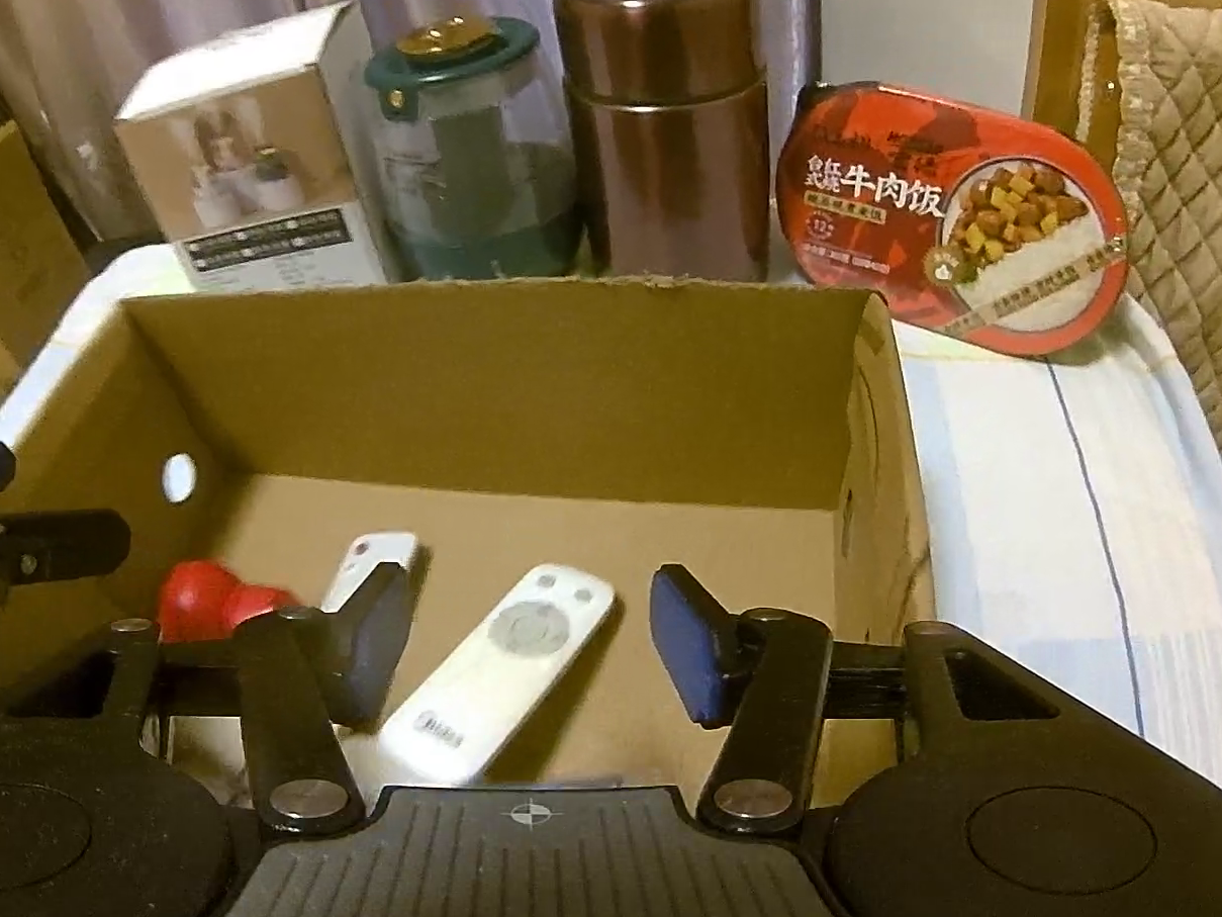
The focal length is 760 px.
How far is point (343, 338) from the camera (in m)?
0.306
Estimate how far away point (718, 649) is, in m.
0.095
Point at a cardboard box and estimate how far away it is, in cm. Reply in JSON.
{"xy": [248, 145], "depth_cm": 38.4}
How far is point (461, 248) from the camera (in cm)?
43.4
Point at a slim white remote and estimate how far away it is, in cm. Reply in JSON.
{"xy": [450, 728], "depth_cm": 24.8}
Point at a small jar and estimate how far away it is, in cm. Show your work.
Pixel: (478, 176)
Edge pixels: (380, 165), (567, 137)
Size in the image = √((567 − 380)² + (165 − 137)²) = 189 px
True size ≈ 10.7 cm
Distance = focal length × true size ÷ size in the image = 760 × 10.7 ÷ 189 = 43.0 cm
